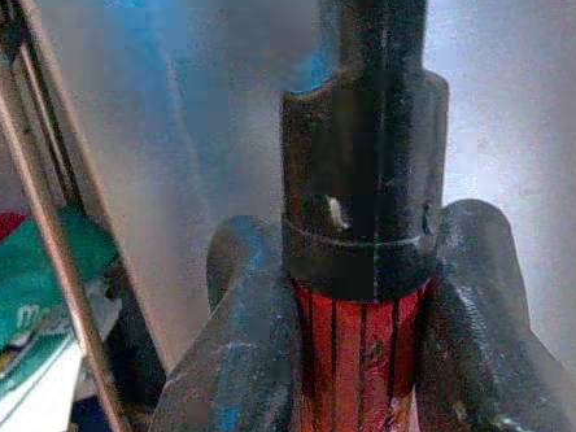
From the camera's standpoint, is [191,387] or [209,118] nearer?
[191,387]

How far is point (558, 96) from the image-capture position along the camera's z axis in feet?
1.21

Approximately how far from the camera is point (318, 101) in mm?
64

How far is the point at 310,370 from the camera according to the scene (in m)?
0.08

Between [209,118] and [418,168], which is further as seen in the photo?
[209,118]

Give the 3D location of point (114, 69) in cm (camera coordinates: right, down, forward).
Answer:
(-8.5, -7.2, 26.6)

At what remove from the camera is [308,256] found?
7.2 cm

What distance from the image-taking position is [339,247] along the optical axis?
68 mm

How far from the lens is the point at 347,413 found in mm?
84

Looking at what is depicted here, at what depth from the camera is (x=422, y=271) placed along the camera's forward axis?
2.83 inches

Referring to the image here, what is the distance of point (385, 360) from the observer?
0.251 feet

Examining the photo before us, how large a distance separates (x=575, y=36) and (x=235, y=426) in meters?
0.39

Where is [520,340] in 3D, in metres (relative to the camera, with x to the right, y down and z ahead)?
(0.028, 0.015, 0.062)

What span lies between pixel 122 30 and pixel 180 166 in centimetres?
7.4

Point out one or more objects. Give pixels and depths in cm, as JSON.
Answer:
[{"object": "red handle", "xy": [357, 393], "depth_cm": 8.1}]

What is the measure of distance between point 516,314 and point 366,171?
0.03 meters

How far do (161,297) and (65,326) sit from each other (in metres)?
0.40
